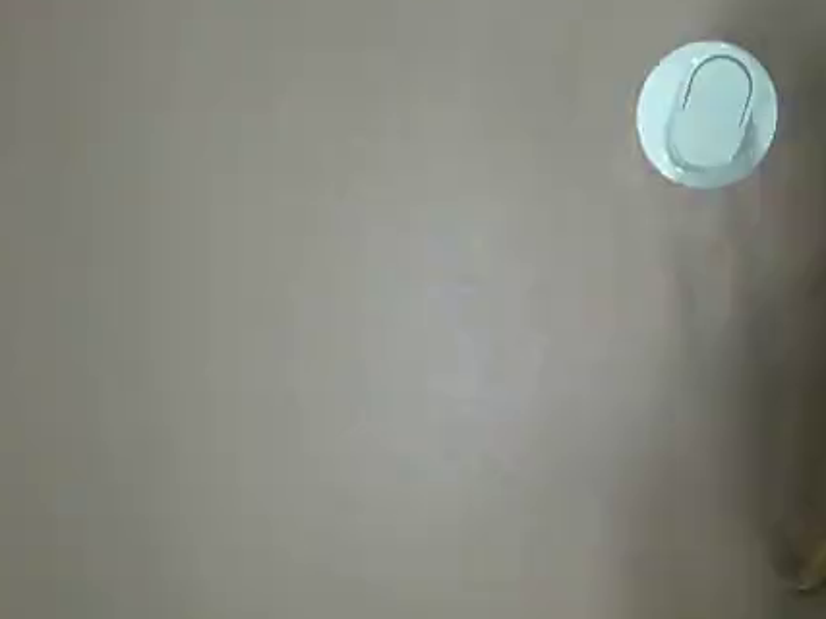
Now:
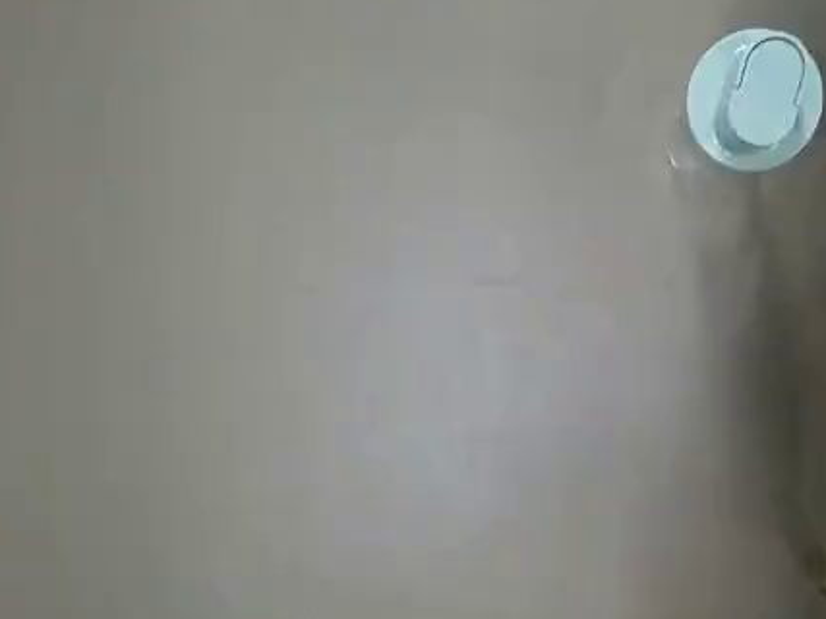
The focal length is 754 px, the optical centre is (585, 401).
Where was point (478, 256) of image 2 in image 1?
[451, 254]
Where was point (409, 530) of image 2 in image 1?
[385, 526]
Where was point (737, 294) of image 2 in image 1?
[713, 296]
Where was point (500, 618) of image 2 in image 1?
[476, 613]
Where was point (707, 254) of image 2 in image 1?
[681, 254]
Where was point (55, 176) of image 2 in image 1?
[25, 171]
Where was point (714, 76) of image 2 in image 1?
[665, 91]
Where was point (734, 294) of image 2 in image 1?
[709, 296]
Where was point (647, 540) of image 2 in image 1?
[621, 539]
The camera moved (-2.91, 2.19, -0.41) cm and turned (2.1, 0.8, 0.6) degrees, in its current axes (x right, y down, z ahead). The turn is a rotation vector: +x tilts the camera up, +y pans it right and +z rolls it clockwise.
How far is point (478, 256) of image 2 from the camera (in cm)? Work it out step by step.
Match in image 1: (451, 254)
Lens distortion: small
With the camera's turn undone = (451, 254) rotated by (-2.1, -0.8, -0.6) degrees = (440, 284)
Parallax in x = 440 − 478 = -38 px
Pixels from centre = 440 − 585 = -145 px
Depth = (focal length × move right − pixels from centre × move ahead) ÷ parallax = (754 × (-2.91) − (-145) × (-0.41)) ÷ (-38) = (-2194.14 − 59.45) ÷ (-38) = -2253.59 ÷ (-38) = 59.3 cm
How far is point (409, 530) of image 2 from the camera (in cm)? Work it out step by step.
Match in image 1: (385, 526)
Lens distortion: small
With the camera's turn undone = (385, 526) rotated by (-2.1, -0.8, -0.6) degrees = (374, 557)
Parallax in x = 374 − 409 = -35 px
Pixels from centre = 374 − 585 = -211 px
Depth = (focal length × move right − pixels from centre × move ahead) ÷ parallax = (754 × (-2.91) − (-211) × (-0.41)) ÷ (-35) = (-2194.14 − 86.51) ÷ (-35) = -2280.65 ÷ (-35) = 65.2 cm
